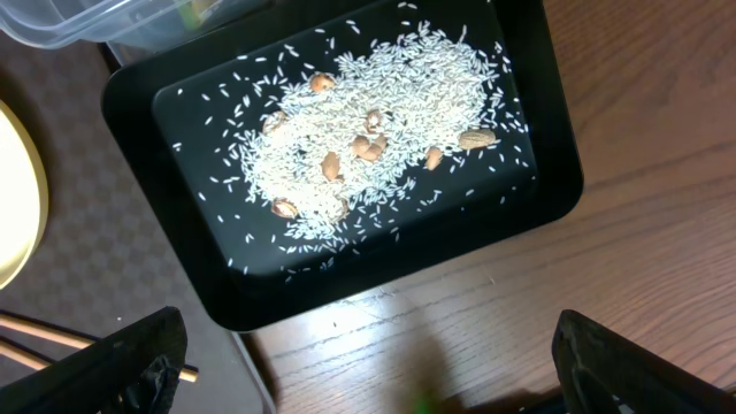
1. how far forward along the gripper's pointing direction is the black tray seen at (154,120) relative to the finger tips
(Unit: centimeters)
Ignoring sideways offset, the black tray seen at (154,120) is ahead of the fingertips along the gripper's axis by 19.0 cm.
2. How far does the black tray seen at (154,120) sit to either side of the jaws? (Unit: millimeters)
I need to move sideways to line up with the black tray seen at (154,120), and the move is 149 mm to the left.
